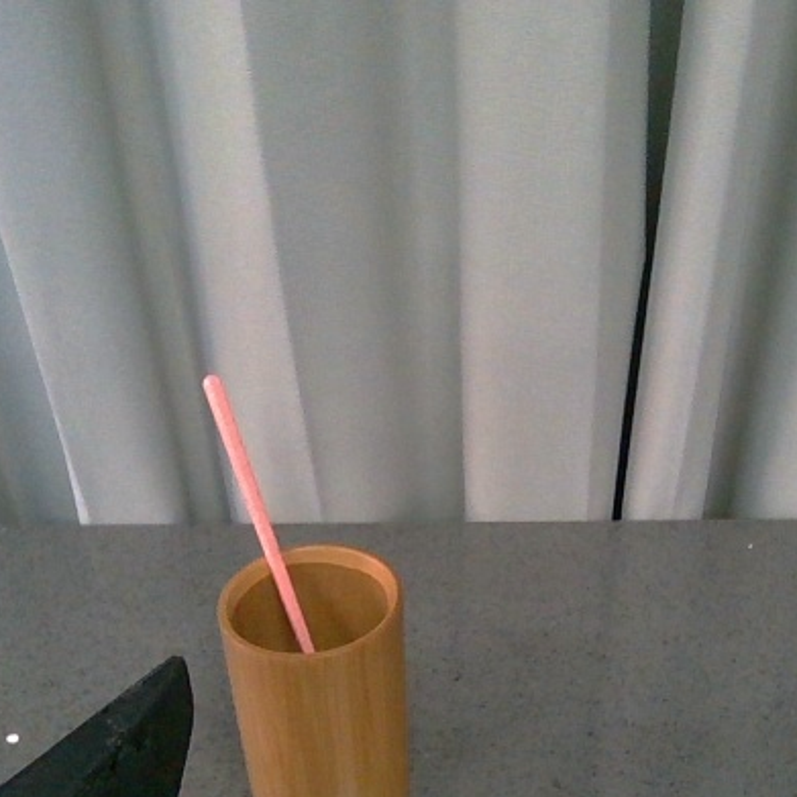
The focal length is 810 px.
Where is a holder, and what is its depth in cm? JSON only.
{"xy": [319, 702], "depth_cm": 33.8}
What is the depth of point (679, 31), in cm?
49.2
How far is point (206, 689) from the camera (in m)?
0.490
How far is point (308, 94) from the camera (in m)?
0.489
